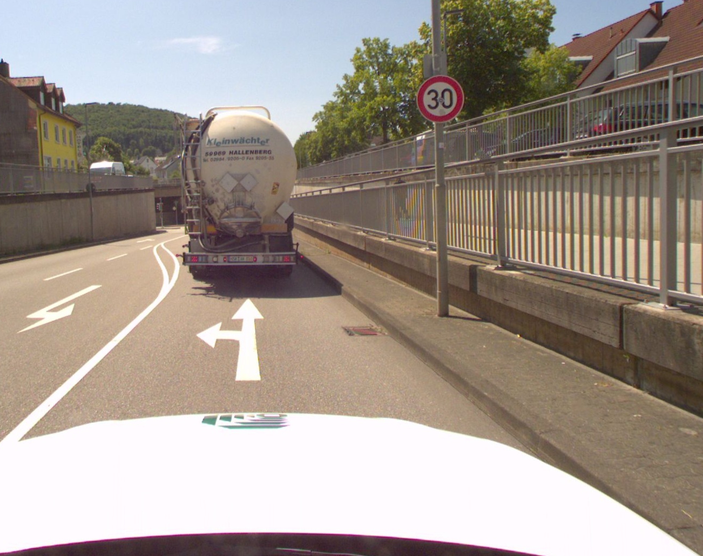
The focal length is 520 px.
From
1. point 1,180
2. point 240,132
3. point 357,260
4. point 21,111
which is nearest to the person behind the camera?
point 240,132

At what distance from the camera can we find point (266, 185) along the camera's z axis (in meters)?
10.5

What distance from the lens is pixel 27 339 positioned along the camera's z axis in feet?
20.0

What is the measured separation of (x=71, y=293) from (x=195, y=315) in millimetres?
3919

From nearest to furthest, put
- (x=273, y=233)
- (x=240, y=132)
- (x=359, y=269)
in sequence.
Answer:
(x=240, y=132) < (x=273, y=233) < (x=359, y=269)

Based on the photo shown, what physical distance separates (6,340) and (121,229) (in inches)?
1356

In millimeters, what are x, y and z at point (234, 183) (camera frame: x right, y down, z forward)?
(-2342, -1834, 10108)

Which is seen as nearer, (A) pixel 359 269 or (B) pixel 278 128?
(B) pixel 278 128

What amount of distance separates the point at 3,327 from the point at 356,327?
492 centimetres

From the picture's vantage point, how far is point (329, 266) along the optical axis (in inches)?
556

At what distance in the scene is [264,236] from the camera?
1101 cm

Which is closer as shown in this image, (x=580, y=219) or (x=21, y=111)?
(x=580, y=219)

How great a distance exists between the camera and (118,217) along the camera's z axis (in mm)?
36575

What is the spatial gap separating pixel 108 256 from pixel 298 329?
15.4 metres

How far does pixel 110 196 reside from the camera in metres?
34.4

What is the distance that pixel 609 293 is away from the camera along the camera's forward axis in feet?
16.0

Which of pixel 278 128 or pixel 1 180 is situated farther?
pixel 1 180

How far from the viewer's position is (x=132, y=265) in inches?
616

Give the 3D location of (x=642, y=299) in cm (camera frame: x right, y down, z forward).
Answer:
(207, 12, 448)

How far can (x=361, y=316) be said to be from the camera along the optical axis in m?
8.08

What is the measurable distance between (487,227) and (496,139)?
8.30 m

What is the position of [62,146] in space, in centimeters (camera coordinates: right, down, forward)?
(-2839, -1258, 4613)

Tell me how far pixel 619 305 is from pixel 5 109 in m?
48.0
